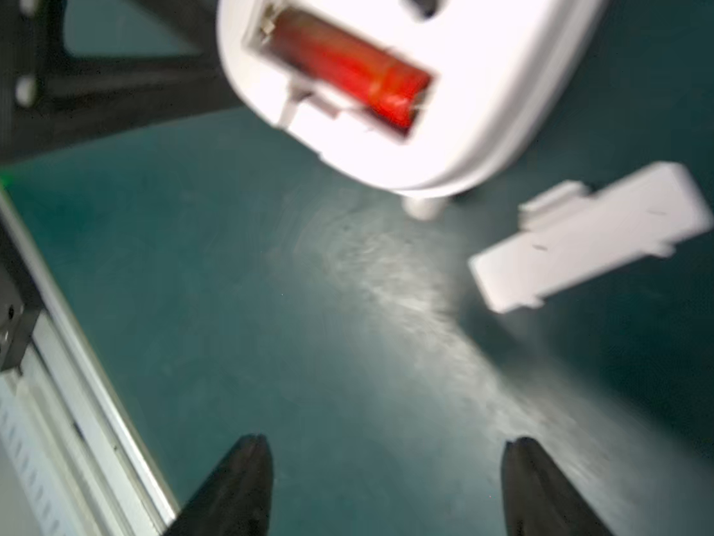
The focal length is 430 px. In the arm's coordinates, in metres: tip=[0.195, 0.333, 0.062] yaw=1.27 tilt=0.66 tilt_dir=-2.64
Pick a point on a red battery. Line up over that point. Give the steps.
Red battery: pixel (339, 59)
Where the gripper would land: (451, 382)
Error right in the image ≈ -0.014 m
Error up in the image ≈ 0.087 m
Image right, in the arm's axes = (cos(yaw), sin(yaw)) = (cos(1.27), sin(1.27)) = (0.296, 0.955)
Image up, in the arm's axes = (-sin(yaw), cos(yaw)) = (-0.955, 0.296)
Move = error right · image right + error up · image up = -0.014 · (0.296, 0.955) + 0.087 · (-0.955, 0.296) = (-0.087, 0.012) m
Goal = tip + move = (0.195, 0.333) + (-0.087, 0.012) = (0.108, 0.345) m
Length of the move = √((-0.087)² + 0.012²) = 0.088 m
Already lined up (within 0.02 m)? 0.088 ≥ 0.02, so no
